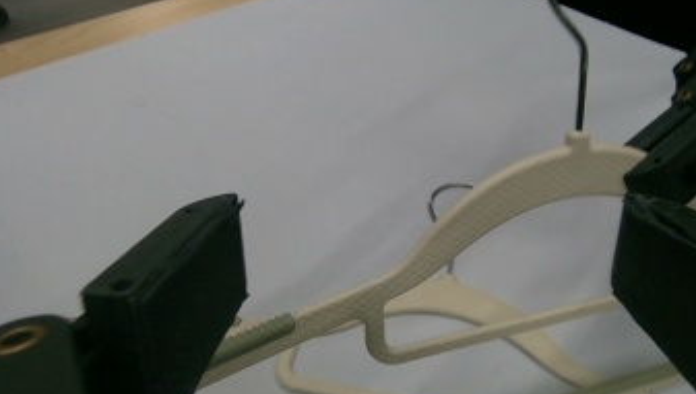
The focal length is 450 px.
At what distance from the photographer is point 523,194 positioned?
0.148 meters

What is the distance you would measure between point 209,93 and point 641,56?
0.413m

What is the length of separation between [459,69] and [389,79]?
0.069 meters

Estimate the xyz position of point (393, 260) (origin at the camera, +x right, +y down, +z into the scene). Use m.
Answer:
(0.027, 0.037, 0.256)

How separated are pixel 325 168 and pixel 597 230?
182 millimetres

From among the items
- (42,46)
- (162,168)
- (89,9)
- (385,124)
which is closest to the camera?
(162,168)

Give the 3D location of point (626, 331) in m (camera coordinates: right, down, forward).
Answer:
(0.149, 0.072, 0.228)

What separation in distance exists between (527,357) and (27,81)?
40.2 cm

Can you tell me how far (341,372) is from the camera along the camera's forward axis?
21.4cm

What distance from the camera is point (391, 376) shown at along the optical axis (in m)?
0.212

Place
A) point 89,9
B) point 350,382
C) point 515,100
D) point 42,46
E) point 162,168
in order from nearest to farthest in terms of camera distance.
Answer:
point 350,382
point 162,168
point 515,100
point 42,46
point 89,9

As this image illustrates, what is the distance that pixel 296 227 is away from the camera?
0.271m

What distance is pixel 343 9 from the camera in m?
0.468

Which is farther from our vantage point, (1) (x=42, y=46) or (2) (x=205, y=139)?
(1) (x=42, y=46)

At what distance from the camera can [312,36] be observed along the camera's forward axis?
16.84 inches

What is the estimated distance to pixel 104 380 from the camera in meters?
0.069

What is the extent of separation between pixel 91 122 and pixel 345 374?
0.255 metres

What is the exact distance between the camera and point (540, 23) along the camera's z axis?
0.465 m

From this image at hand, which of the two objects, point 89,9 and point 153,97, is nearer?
point 153,97

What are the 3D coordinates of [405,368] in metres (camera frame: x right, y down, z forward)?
(0.028, 0.082, 0.215)

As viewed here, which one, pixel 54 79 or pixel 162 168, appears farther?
pixel 54 79

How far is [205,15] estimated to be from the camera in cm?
44.5

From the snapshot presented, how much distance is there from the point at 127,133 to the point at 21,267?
11.3 cm
